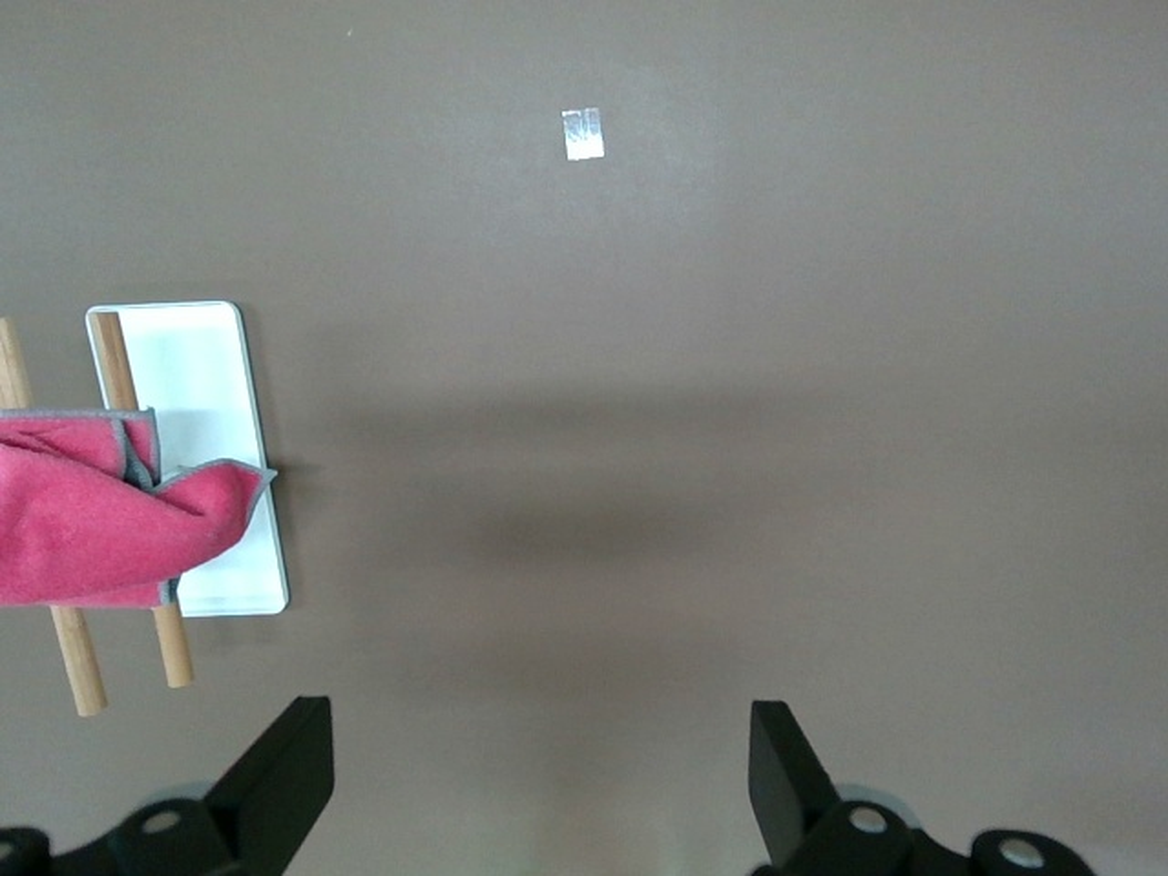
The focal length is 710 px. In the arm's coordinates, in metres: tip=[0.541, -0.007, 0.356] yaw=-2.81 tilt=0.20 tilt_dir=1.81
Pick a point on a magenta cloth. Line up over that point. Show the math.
Magenta cloth: at (99, 537)
Going straight down, the gripper lands at: (583, 388)
Error right in the image ~ -0.262 m
Error up in the image ~ -0.045 m
Image right, in the arm's axes = (cos(yaw), sin(yaw)) = (cos(-2.81), sin(-2.81)) = (-0.946, -0.326)
Image up, in the arm's axes = (-sin(yaw), cos(yaw)) = (0.326, -0.946)
Move = error right * image right + error up * image up = -0.262 * (-0.946, -0.326) + (-0.045) * (0.326, -0.946) = (0.233, 0.128) m
New position = tip + move = (0.541, -0.007) + (0.233, 0.128) = (0.774, 0.121) m
Distance to move = sqrt(0.233**2 + 0.128**2) = 0.266 m
Lined up before moving (within 0.02 m)? 0.266 >= 0.02, so no
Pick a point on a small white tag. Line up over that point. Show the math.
Small white tag: at (581, 123)
Going straight down, the gripper lands at: (583, 388)
Error right in the image ~ 0.001 m
Error up in the image ~ 0.179 m
Image right, in the arm's axes = (cos(yaw), sin(yaw)) = (cos(-2.81), sin(-2.81)) = (-0.946, -0.326)
Image up, in the arm's axes = (-sin(yaw), cos(yaw)) = (0.326, -0.946)
Move = error right * image right + error up * image up = 0.001 * (-0.946, -0.326) + 0.179 * (0.326, -0.946) = (0.057, -0.170) m
New position = tip + move = (0.541, -0.007) + (0.057, -0.170) = (0.598, -0.177) m
Distance to move = sqrt(0.057**2 + (-0.170)**2) = 0.179 m
Lined up before moving (within 0.02 m)? 0.179 >= 0.02, so no
